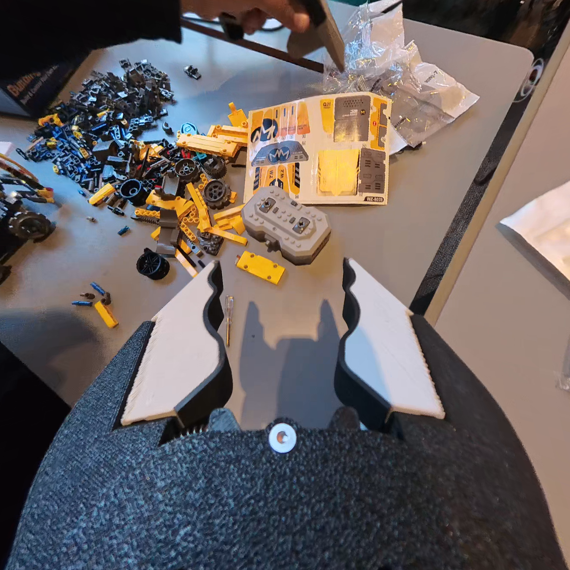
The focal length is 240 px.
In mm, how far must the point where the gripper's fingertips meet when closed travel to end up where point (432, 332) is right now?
91

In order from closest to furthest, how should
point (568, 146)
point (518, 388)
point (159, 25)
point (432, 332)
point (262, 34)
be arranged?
point (432, 332)
point (518, 388)
point (568, 146)
point (159, 25)
point (262, 34)

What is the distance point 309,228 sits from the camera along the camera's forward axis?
0.27m

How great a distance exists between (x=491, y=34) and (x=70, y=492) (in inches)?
86.12

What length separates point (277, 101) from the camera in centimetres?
37.8

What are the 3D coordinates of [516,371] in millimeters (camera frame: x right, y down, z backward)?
(163, 61, -168)

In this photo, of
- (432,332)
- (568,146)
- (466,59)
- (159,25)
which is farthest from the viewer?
(466,59)

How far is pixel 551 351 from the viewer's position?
0.556 ft

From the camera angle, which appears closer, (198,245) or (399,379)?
(399,379)

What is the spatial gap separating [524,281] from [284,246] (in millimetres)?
208

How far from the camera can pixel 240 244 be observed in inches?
12.01

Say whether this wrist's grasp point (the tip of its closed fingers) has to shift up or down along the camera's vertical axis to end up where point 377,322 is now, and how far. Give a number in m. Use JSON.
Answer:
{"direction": "down", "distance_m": 0.028}

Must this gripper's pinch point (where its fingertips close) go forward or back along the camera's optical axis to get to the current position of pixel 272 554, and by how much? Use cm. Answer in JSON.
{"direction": "back", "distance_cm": 11.5}

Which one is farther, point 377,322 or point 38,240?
point 38,240

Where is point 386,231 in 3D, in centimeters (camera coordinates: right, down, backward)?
(12.6, -6.6, -29.6)

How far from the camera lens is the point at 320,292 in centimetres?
28.0

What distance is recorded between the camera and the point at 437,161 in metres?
0.32

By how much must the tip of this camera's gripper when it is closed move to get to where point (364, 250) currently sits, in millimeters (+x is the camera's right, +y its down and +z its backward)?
(98, -28, -139)

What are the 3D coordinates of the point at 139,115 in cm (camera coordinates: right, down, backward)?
(-23.9, -27.9, -39.3)

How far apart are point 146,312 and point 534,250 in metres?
0.39

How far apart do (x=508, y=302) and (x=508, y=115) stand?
13.48 inches

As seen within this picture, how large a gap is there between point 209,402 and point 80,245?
0.38 m

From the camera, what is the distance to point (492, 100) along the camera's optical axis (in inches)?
13.51

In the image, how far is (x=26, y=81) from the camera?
0.38 m

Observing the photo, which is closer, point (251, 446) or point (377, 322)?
point (251, 446)

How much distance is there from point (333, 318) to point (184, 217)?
236mm

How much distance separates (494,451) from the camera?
0.175ft
